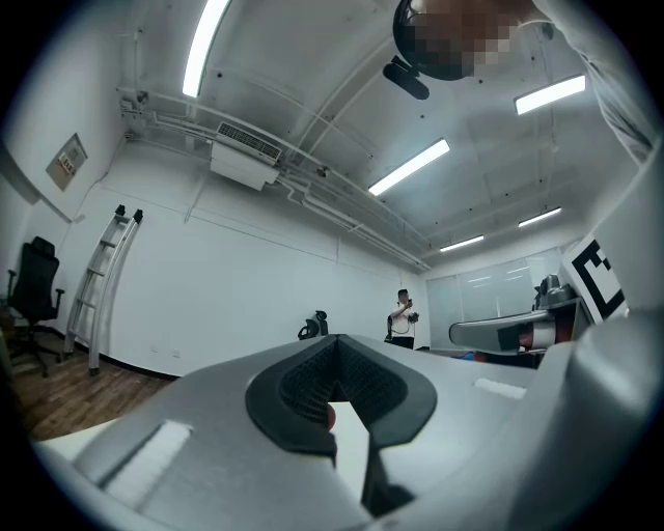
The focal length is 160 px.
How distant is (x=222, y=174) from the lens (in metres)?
4.917

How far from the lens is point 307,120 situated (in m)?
4.377

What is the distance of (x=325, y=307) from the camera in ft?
22.417

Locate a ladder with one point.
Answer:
[102, 297]

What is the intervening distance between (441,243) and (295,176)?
11663mm

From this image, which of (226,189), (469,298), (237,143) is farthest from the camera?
(469,298)

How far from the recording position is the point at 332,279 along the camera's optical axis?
738.5cm

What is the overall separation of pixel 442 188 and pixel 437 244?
5890mm

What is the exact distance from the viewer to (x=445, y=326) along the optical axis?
31.793 ft

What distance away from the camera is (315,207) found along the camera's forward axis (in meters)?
6.358

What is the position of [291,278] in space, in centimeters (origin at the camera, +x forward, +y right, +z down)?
(628.3, -182.9, 42.6)

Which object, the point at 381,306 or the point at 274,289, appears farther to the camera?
the point at 381,306

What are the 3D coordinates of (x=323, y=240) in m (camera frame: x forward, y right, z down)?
(7.609, -0.630, -1.359)

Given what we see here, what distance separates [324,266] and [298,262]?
1270 millimetres

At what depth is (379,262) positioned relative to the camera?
31.520 ft

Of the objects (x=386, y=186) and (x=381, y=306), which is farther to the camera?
(x=381, y=306)

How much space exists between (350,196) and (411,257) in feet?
17.937

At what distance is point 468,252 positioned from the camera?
937.8cm
